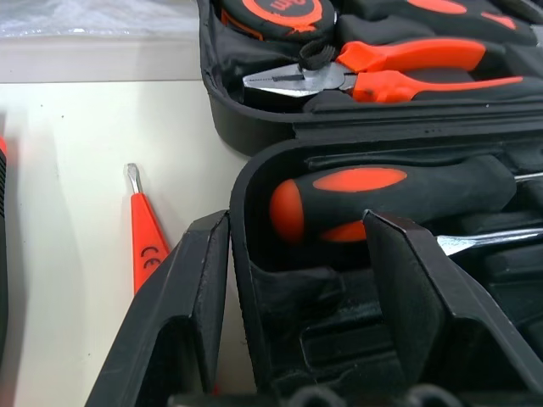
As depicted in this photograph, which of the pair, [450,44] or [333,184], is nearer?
[333,184]

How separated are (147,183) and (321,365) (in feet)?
0.34

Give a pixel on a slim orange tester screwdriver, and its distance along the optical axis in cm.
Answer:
(146, 246), 12.0 cm

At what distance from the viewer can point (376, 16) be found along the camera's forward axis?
196mm

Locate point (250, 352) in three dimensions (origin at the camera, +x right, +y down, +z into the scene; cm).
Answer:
(-0.5, 3.7, 8.3)

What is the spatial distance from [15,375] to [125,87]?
0.14 metres

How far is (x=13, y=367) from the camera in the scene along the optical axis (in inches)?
4.08

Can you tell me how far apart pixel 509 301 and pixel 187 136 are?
15.1 centimetres

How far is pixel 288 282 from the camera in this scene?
0.332 feet

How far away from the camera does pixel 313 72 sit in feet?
0.52

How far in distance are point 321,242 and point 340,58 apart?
98mm

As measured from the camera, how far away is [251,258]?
105mm

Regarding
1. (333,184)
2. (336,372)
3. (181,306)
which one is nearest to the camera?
(181,306)

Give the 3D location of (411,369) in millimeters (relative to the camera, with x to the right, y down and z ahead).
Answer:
(32, 37, 74)

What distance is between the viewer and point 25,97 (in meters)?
0.17

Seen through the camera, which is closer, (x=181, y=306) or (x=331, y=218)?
(x=181, y=306)

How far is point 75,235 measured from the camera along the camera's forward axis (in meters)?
0.13

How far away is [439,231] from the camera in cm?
12.3
